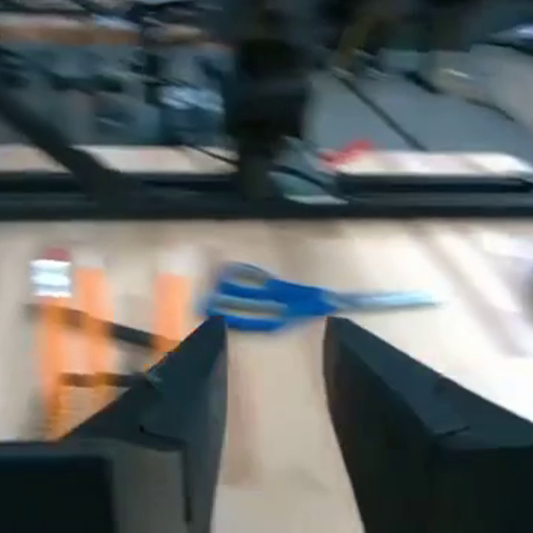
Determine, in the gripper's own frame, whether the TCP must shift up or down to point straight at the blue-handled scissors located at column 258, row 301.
Down
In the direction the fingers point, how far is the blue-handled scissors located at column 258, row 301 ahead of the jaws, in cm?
Approximately 24.2 cm
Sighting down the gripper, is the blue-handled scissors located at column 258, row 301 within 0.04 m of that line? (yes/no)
No
